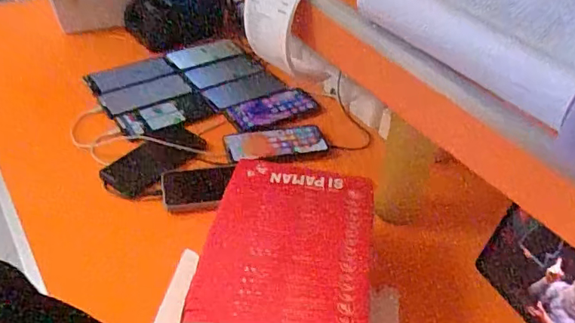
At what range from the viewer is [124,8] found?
1.180m

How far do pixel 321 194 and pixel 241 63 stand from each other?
1.641 ft

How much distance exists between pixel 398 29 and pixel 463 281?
39.2 centimetres

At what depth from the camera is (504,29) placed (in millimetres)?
417

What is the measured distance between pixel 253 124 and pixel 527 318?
520 mm

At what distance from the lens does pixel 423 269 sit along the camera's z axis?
28.16 inches

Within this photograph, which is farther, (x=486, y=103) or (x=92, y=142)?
(x=92, y=142)

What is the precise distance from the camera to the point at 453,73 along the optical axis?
432mm

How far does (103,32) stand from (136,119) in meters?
0.357

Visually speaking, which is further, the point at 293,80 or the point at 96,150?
the point at 293,80

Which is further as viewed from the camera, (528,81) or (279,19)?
(279,19)

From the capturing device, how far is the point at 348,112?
96.0 centimetres

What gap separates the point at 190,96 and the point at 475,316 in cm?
59.4

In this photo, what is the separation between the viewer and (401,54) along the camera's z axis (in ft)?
1.544

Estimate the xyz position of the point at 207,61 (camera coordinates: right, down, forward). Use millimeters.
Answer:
(-167, -210, 1064)

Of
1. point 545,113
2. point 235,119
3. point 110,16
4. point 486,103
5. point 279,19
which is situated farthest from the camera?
point 110,16

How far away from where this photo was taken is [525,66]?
39.0cm

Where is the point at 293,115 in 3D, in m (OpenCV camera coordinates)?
(0.012, -0.086, 0.935)

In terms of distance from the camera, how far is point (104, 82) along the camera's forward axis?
0.985 meters

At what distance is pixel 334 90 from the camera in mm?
963

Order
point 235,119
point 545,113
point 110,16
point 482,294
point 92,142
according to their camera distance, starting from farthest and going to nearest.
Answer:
point 110,16 > point 235,119 > point 92,142 > point 482,294 > point 545,113

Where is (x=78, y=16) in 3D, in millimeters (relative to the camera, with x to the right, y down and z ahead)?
(-483, -333, 1170)

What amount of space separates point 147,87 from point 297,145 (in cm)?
33.2
